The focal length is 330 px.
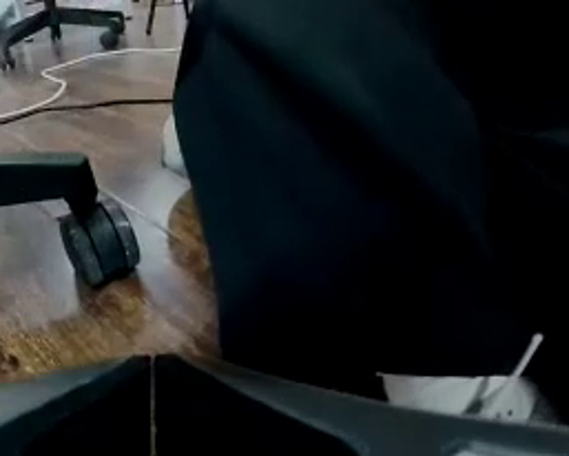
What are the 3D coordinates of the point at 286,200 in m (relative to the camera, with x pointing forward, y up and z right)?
(0.212, 0.017, 0.002)

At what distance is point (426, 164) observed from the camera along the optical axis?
0.607 feet

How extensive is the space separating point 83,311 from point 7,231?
0.139 metres

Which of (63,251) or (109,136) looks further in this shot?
(109,136)

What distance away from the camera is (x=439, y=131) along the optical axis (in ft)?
0.619

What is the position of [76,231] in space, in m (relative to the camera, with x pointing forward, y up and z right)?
(0.210, -0.005, -0.148)

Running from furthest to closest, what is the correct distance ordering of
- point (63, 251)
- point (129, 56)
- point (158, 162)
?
point (129, 56)
point (158, 162)
point (63, 251)

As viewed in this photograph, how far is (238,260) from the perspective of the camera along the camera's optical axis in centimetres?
23.6

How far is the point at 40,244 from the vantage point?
25.0cm

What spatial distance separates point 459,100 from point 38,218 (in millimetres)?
364

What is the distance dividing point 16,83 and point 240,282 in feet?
2.693

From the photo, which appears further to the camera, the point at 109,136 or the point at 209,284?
the point at 109,136

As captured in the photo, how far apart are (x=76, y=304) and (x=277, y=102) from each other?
0.677 ft

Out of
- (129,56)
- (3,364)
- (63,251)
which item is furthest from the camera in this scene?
(129,56)

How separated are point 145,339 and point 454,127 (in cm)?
23.3

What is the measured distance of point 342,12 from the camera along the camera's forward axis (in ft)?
0.648

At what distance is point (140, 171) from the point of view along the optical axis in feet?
1.195

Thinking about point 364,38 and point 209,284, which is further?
point 209,284

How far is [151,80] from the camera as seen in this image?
62.1cm

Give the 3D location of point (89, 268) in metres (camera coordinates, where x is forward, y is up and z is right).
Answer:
(0.219, -0.034, -0.141)

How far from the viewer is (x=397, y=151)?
0.187m

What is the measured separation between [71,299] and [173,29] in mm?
1254

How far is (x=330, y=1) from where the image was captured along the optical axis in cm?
19.8
